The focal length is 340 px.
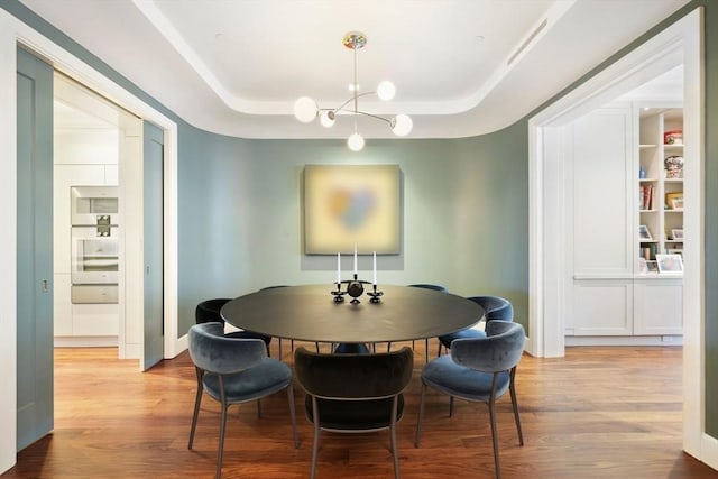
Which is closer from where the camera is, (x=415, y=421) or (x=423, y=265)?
(x=415, y=421)

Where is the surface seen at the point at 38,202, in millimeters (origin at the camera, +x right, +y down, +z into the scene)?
(-1898, -219, 2012)

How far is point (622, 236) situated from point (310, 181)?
3.43m

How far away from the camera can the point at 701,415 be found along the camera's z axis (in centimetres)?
181

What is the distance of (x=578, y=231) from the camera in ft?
11.5

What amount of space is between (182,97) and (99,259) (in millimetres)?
1960

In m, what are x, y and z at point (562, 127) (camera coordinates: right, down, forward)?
(1.97, -1.08, 3.28)

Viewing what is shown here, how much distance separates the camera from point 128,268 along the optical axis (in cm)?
316

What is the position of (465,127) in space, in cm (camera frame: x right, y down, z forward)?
(125, -132, 400)

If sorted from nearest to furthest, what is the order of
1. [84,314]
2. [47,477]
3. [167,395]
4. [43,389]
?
[47,477], [43,389], [167,395], [84,314]

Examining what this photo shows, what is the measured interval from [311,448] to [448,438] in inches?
32.0

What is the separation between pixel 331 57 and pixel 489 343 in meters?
2.54

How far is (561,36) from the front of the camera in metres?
2.22

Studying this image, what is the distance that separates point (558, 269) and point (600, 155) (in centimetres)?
130

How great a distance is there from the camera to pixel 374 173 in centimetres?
412

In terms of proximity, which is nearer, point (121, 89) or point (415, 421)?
point (415, 421)

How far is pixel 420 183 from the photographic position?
13.7ft

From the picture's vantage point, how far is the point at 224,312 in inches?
77.0

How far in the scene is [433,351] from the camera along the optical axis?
3.48 metres

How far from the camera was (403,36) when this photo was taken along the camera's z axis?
2.57m

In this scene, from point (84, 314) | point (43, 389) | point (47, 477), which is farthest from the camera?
point (84, 314)

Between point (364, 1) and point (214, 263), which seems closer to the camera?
point (364, 1)

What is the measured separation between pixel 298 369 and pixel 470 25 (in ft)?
8.31
